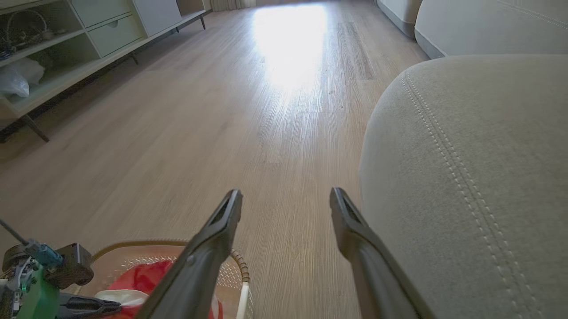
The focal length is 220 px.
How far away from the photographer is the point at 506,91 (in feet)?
0.723

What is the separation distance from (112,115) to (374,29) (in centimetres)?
176.4

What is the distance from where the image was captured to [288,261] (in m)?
0.470

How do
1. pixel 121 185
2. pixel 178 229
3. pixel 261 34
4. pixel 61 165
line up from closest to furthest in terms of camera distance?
pixel 178 229 < pixel 121 185 < pixel 61 165 < pixel 261 34

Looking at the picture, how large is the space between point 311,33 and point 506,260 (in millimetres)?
1876

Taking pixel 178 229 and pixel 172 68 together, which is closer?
pixel 178 229

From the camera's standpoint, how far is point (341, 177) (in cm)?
62.6

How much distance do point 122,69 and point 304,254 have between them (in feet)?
6.159

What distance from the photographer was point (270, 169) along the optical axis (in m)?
0.674

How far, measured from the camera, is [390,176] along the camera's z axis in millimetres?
286

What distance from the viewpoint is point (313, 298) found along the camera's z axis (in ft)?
1.364

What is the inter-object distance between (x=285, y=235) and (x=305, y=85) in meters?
0.775

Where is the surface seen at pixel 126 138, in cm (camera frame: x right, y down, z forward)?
(-64.3, -8.6, 89.3)

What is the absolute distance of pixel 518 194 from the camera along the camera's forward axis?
14.6 centimetres

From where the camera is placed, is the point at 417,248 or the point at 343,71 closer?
the point at 417,248

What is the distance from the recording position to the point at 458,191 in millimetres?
177

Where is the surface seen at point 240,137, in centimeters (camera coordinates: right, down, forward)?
(-15.7, -8.1, 81.0)

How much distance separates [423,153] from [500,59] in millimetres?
185

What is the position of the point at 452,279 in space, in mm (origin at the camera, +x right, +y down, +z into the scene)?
(124, 88, 158)

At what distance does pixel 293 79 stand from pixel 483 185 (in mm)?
1069

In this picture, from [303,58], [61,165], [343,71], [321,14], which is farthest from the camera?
[321,14]

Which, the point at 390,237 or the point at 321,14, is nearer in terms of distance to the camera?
the point at 390,237

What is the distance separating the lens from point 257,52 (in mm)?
1513
